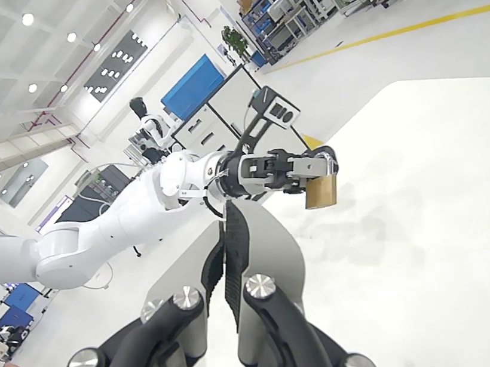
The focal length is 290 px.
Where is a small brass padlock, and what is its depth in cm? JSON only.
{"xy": [321, 188], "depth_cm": 33.2}
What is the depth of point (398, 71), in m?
2.265
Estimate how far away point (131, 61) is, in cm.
583.4
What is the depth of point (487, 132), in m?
0.323
